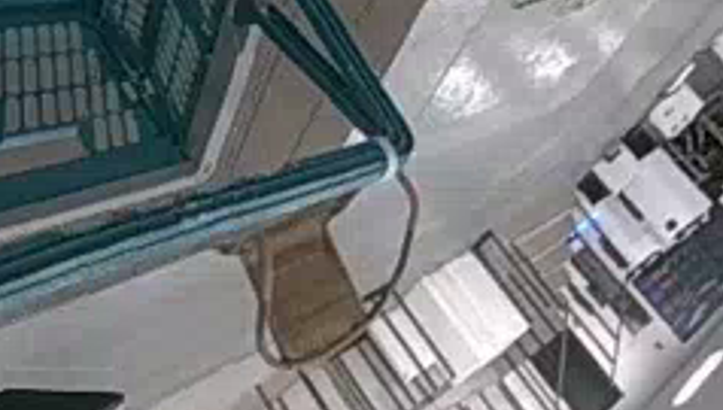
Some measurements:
Report the depth value at point (593,165). Answer in mm. Answer in JSON. Answer: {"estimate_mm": 6595}
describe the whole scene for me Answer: The view is tilted, with a teal slotted basket and thick teal bars at the upper left and a brown piece below them with a thin loop around it. Behind that is a pale, shiny floor. Metal racks and white boxy equipment with a small blue light are toward the lower right.
Which of the crate @ (56,16) and point (548,86) is at the greater distance from the camera? Answer in JSON. Answer: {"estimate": "point (548,86)"}
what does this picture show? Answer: A tilted indoor view of a teal basket-like container with teal bars up close, and racks and white equipment on the right.
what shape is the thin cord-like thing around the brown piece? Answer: It's a curved, rounded loop.
Compare the spot @ (132,235) with point (709,34): which one is closer to the camera? Answer in JSON. Answer: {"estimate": "spot @ (132,235)"}
